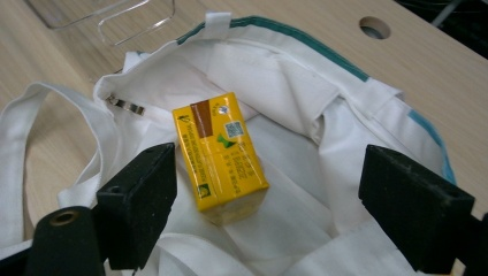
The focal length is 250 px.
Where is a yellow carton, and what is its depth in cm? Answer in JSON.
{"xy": [221, 155], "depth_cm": 13.9}
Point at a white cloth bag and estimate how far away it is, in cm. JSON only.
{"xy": [288, 115], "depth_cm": 25.1}
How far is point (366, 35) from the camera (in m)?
0.367
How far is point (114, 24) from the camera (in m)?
0.322
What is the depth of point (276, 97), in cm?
25.2
